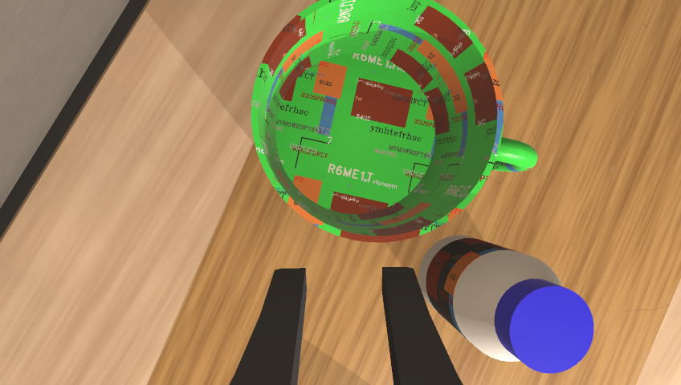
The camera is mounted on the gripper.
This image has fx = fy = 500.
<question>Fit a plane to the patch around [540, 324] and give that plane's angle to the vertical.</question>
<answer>approx. 90 deg</answer>
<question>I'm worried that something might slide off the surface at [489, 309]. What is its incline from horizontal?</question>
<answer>approx. 65 deg</answer>
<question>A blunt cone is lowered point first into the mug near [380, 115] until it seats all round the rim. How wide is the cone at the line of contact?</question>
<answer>approx. 9.0 centimeters</answer>
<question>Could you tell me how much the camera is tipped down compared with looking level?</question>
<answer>approx. 85 deg</answer>
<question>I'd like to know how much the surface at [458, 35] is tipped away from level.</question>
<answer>approx. 89 deg</answer>
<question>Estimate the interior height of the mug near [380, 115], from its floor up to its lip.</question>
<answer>approx. 7.2 centimeters</answer>
